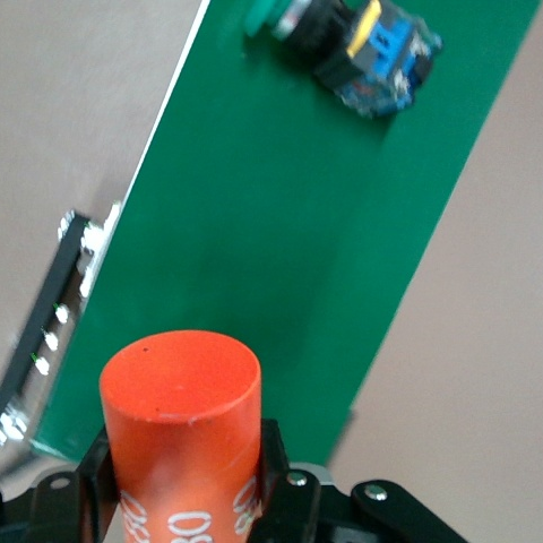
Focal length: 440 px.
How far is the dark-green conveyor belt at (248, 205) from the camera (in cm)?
21.8
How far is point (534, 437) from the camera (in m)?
0.338
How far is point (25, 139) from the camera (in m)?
0.257
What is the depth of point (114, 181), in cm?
26.8
